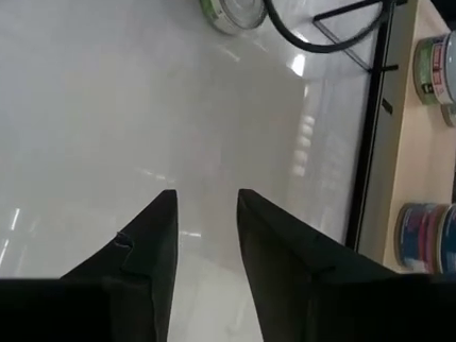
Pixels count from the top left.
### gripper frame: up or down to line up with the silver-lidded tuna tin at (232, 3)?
Move the gripper up.

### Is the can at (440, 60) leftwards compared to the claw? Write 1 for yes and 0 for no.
0

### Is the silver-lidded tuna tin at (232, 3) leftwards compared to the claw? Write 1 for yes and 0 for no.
0

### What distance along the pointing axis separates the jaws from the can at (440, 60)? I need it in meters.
About 0.307 m along the axis.

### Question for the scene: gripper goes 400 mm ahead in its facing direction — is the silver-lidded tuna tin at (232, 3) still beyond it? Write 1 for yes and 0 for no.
0

